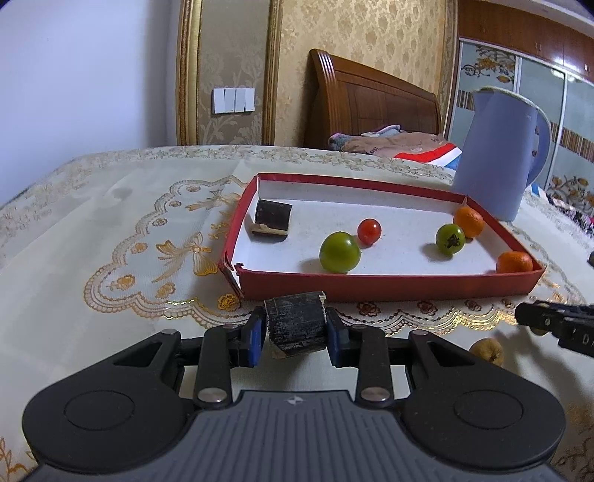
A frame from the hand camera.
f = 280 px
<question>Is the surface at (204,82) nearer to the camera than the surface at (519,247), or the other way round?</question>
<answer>The surface at (519,247)</answer>
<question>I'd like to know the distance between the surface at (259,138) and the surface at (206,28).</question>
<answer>19.3 inches</answer>
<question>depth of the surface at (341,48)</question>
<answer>46.1 inches</answer>
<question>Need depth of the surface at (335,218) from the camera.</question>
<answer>13.0 inches</answer>
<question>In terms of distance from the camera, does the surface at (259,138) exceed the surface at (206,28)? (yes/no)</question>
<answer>Yes</answer>
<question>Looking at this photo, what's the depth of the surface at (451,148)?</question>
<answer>64.3 inches</answer>
